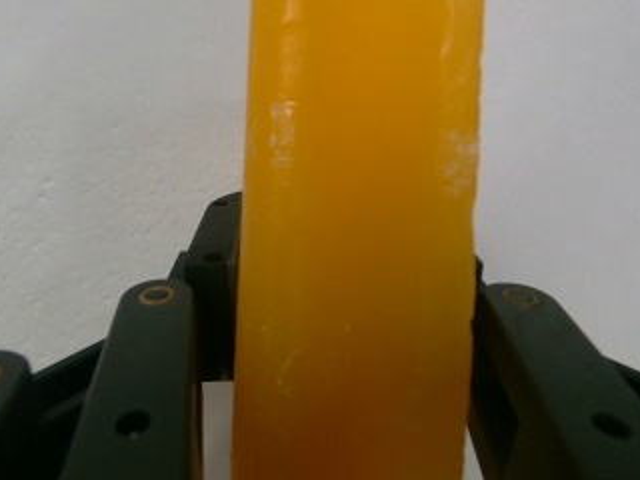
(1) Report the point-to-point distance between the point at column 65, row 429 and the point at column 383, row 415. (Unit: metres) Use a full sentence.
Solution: The real-world distance between the point at column 65, row 429 and the point at column 383, row 415 is approximately 0.049 meters.
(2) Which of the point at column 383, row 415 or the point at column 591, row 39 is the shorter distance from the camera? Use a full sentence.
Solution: Out of the point at column 383, row 415 and the point at column 591, row 39, closest to the camera is the point at column 383, row 415.
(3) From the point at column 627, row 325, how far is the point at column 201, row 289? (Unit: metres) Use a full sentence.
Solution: distance from the point at column 627, row 325 to the point at column 201, row 289 is roughly 0.120 meters
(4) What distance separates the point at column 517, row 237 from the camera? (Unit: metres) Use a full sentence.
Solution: Measured from the camera, the point at column 517, row 237 is 0.126 meters away.
